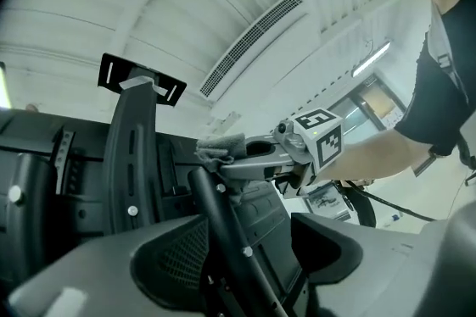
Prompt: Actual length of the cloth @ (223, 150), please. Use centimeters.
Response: 6.5 cm.

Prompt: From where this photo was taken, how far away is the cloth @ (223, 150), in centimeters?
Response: 16.5 cm.

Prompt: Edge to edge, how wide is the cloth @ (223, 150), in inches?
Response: 1.4 in.

